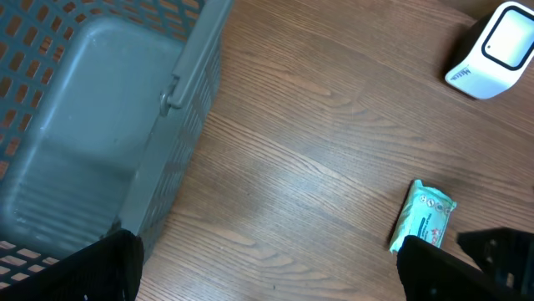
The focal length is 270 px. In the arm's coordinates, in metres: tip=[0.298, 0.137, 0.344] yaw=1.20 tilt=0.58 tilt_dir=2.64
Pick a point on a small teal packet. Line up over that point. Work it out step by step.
Small teal packet: at (429, 206)
Going straight down, the gripper lands at: (248, 197)
Error right in the image ≈ 0.294 m
Error up in the image ≈ -0.011 m
Image right, in the arm's axes = (cos(yaw), sin(yaw)) = (cos(1.20), sin(1.20)) = (0.362, 0.932)
Image up, in the arm's axes = (-sin(yaw), cos(yaw)) = (-0.932, 0.362)
Move = error right * image right + error up * image up = 0.294 * (0.362, 0.932) + (-0.011) * (-0.932, 0.362) = (0.117, 0.270) m
Target = tip + move = (0.298, 0.137) + (0.117, 0.270) = (0.415, 0.407) m
Length of the move = sqrt(0.117^2 + 0.270^2) = 0.294 m
Lined up before the move (within 0.02 m)? 0.294 >= 0.02, so no
